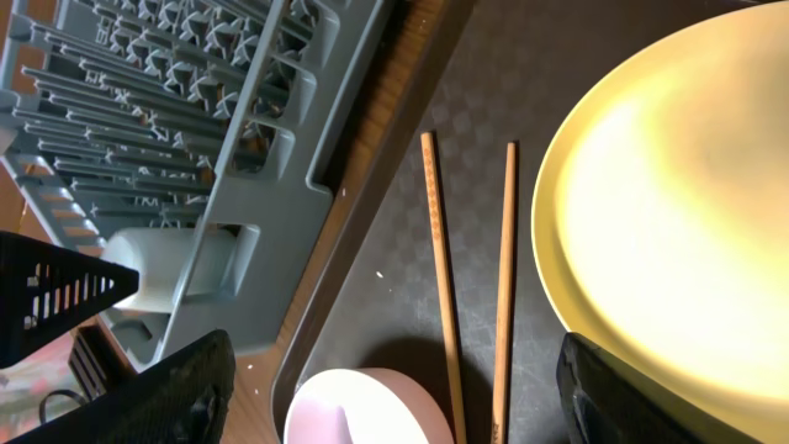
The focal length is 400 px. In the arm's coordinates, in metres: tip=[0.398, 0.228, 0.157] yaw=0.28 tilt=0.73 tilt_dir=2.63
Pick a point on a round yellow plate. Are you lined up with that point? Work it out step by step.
Round yellow plate: pixel (690, 210)
Where the gripper would land if lowered vertically: (541, 297)
Gap right in the picture ≈ 0.072 m
Gap up in the picture ≈ 0.047 m
Picture right, in the arm's axes = (cos(yaw), sin(yaw)) = (cos(0.28), sin(0.28)) = (0.961, 0.276)
Picture up, in the arm's axes = (-sin(yaw), cos(yaw)) = (-0.276, 0.961)
Move = gap right × picture right + gap up × picture up = 0.072 × (0.961, 0.276) + 0.047 × (-0.276, 0.961) = (0.056, 0.065) m
Target = tip + move = (0.398, 0.228) + (0.056, 0.065) = (0.454, 0.293) m
Length of the move = √(0.056² + 0.065²) = 0.086 m
Lined up (within 0.02 m)? 0.086 ≥ 0.02, so no
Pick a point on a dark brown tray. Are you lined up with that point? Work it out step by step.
Dark brown tray: pixel (481, 74)
Where the gripper would land if lowered vertically: (541, 297)
Gap right in the picture ≈ -0.035 m
Gap up in the picture ≈ 0.140 m
Picture right, in the arm's axes = (cos(yaw), sin(yaw)) = (cos(0.28), sin(0.28)) = (0.961, 0.276)
Picture up, in the arm's axes = (-sin(yaw), cos(yaw)) = (-0.276, 0.961)
Move = gap right × picture right + gap up × picture up = -0.035 × (0.961, 0.276) + 0.140 × (-0.276, 0.961) = (-0.072, 0.125) m
Target = tip + move = (0.398, 0.228) + (-0.072, 0.125) = (0.326, 0.353) m
Length of the move = √((-0.072)² + 0.125²) = 0.144 m
Lined up (within 0.02 m)? 0.144 ≥ 0.02, so no
